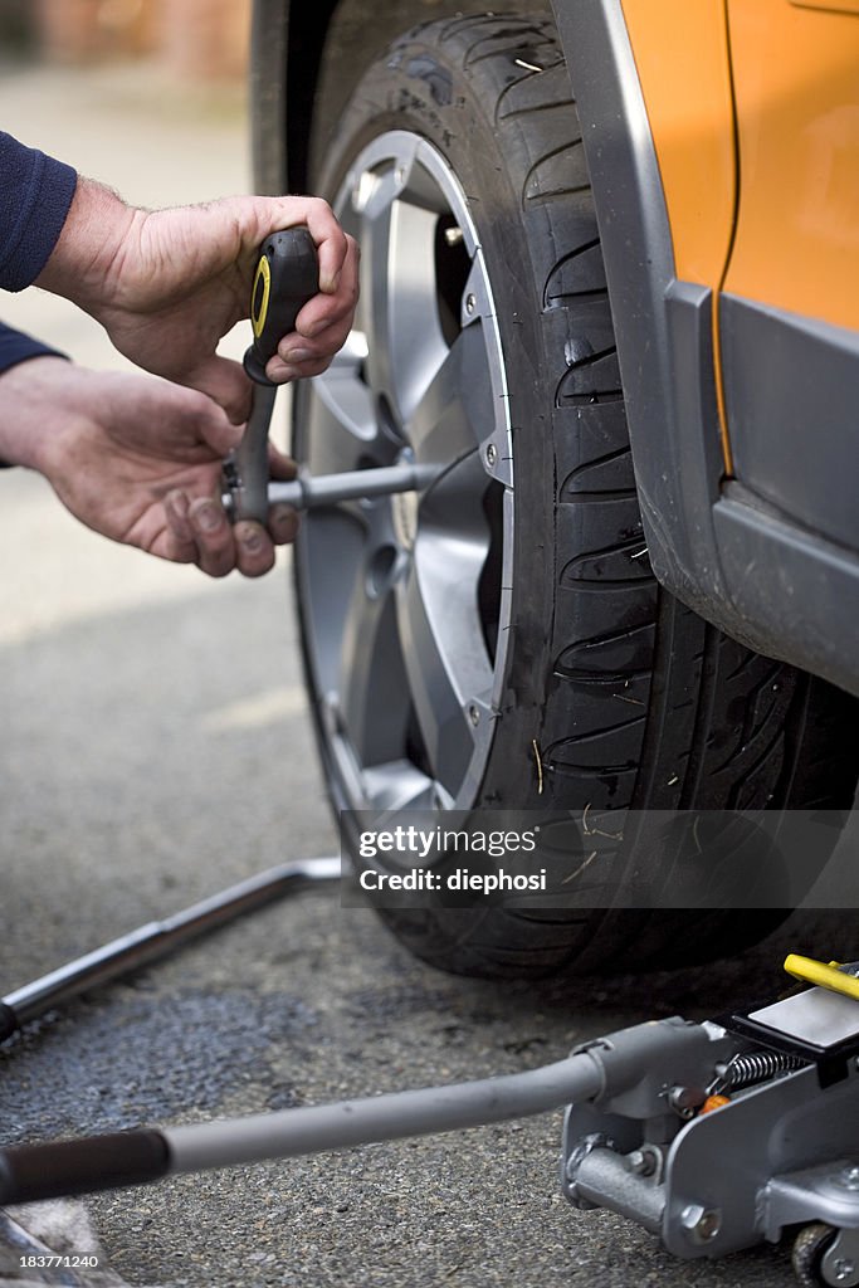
From this vantage point, how far off is the wrench extension bar?
A: 16.52 m
B: 3.57 m
C: 7.68 m
D: 1.66 m
-> D: 1.66 m
From this vantage point, how far off is the spot at pixel (x=684, y=437)?
A: 1.30 m
B: 2.60 m
-> A: 1.30 m
From this vantage point, how far off is the spot at pixel (x=853, y=507)?
A: 2.23 m
B: 1.22 m
C: 4.05 m
-> B: 1.22 m
From this vantage point, how far off is the black rubber grip @ (x=279, y=293)?
A: 2.28 m
B: 1.45 m
C: 0.91 m
D: 0.58 m
-> B: 1.45 m
